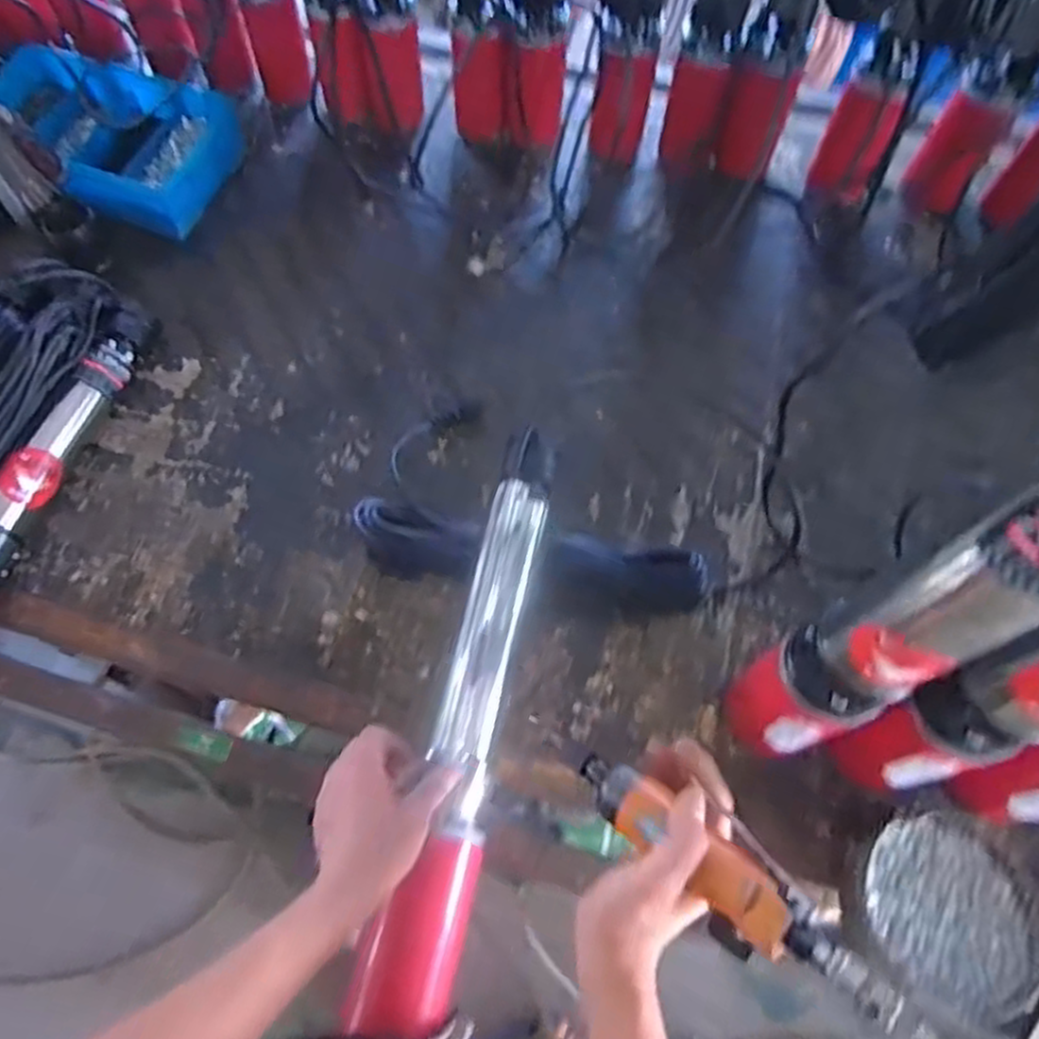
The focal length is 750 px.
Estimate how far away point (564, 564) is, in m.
0.716
